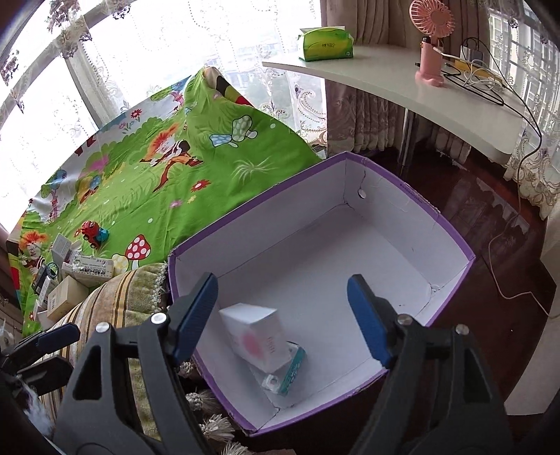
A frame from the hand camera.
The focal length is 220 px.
| farther item, the surface at (107, 192) vs the surface at (207, 246) | The surface at (107, 192). |
| the surface at (135, 75) to the surface at (437, 131) straight line | 154.5 cm. |
| the surface at (416, 252) z distance from camera | 27.1 cm. |
| distance between the surface at (398, 240) and the surface at (221, 250) | 26.8 cm. |
| the surface at (437, 131) range from camera | 100.4 cm. |
| the surface at (221, 250) depth (from camera) | 29.7 cm. |
| distance from camera to the surface at (398, 240) | 30.2 cm. |
